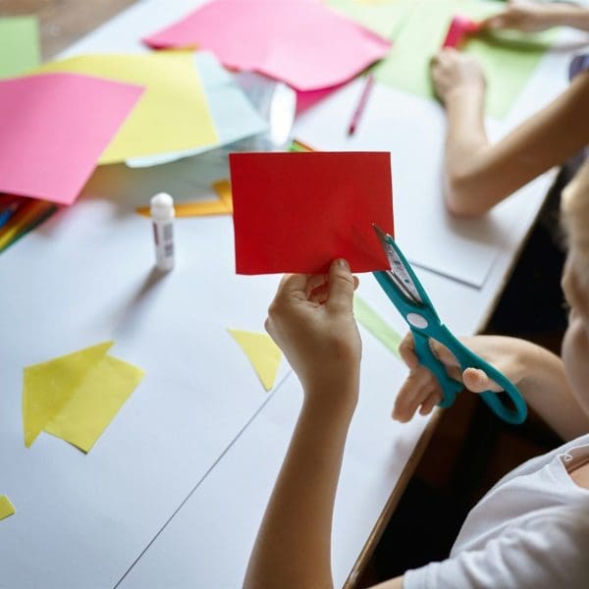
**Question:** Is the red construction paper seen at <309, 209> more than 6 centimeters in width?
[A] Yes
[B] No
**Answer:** A

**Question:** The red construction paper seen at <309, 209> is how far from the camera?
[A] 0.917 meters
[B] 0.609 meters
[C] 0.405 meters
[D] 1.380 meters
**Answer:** A

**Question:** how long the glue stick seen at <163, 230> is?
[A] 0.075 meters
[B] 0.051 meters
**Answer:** A

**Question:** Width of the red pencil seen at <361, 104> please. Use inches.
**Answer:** 0.3 inches.

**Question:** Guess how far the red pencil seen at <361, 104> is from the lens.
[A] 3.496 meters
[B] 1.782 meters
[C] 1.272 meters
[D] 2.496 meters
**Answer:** C

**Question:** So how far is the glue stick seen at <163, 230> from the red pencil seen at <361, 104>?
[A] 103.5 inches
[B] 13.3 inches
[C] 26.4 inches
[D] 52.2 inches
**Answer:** B

